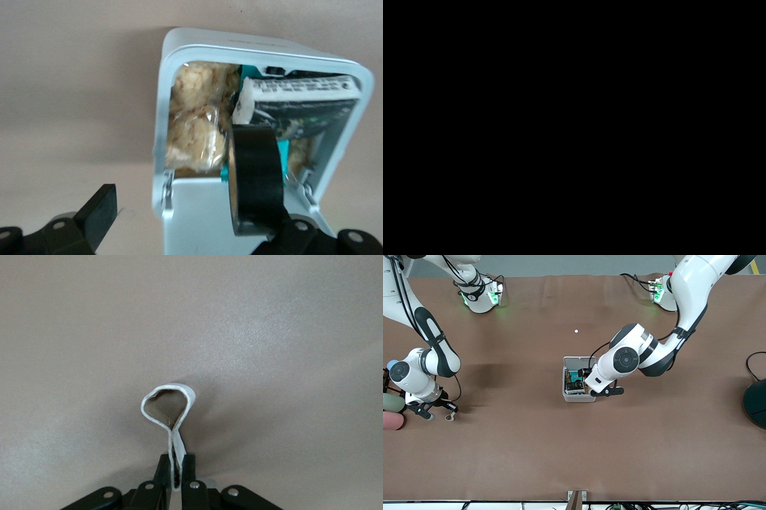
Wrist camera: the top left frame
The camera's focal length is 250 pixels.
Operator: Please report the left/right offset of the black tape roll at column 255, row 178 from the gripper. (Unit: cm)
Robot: 3.4 centimetres right
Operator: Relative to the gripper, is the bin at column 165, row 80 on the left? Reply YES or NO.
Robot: YES
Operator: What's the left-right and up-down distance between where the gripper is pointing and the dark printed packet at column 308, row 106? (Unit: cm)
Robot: 7.6 centimetres right; 6.4 centimetres up
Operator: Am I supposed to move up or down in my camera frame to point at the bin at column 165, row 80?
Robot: Up
